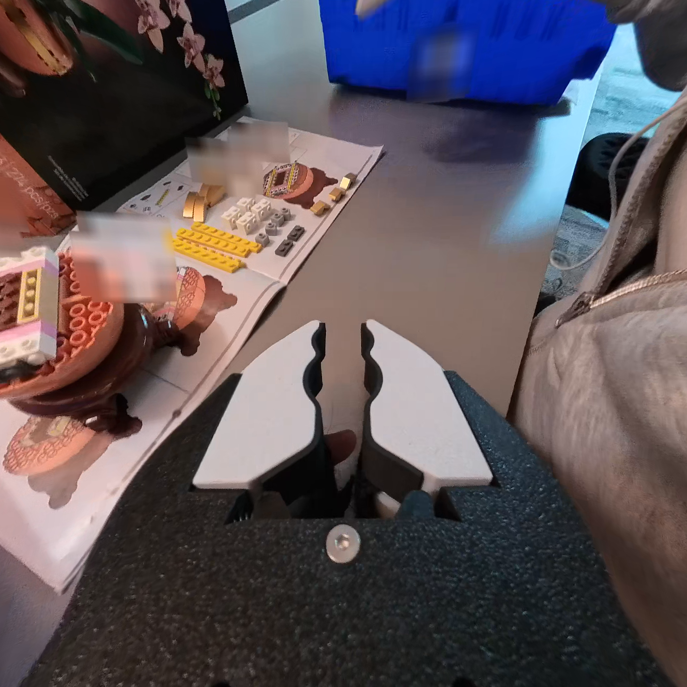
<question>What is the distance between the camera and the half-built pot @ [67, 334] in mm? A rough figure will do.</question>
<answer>134</answer>
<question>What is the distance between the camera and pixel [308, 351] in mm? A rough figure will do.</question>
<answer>105</answer>
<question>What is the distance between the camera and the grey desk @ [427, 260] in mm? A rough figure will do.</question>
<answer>228</answer>
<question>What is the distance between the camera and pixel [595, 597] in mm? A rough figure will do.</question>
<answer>46</answer>
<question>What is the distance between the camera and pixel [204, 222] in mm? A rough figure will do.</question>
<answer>248</answer>
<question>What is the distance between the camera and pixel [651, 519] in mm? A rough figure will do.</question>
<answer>103</answer>
